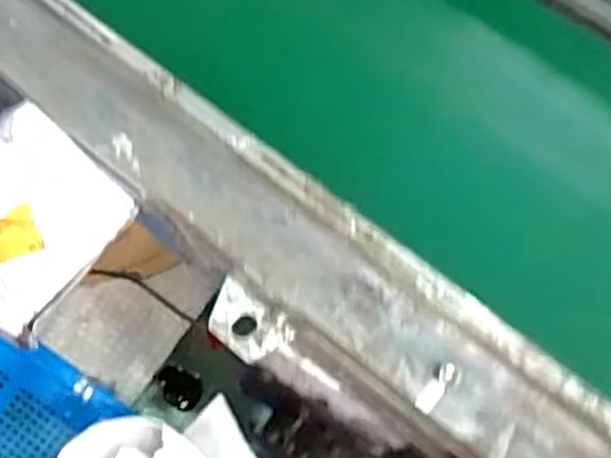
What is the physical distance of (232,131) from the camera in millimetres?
401

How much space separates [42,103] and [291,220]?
0.157 m

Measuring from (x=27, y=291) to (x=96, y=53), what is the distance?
0.148 meters

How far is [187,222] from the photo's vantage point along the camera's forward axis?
0.434m

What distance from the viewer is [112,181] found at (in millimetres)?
466

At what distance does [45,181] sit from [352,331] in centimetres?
19.4

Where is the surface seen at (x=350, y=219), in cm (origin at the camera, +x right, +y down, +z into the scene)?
(1.8, -0.4, 39.7)

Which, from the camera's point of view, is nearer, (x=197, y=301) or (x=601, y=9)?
(x=601, y=9)

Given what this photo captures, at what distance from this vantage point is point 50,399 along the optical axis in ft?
3.844

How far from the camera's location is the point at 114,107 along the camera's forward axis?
447mm

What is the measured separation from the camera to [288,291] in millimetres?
428

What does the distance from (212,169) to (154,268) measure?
0.741 m

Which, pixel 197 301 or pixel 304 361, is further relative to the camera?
pixel 197 301

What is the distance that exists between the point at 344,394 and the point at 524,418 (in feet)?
0.358

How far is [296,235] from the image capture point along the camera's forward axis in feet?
1.446

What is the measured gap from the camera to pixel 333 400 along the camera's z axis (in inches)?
20.63

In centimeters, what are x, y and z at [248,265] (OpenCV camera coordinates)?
(-3.1, 1.9, 42.8)

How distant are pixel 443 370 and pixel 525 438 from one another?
1.95 inches

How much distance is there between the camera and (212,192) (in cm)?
44.3

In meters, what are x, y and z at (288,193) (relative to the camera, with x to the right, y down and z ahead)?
(-0.010, -0.017, 0.399)
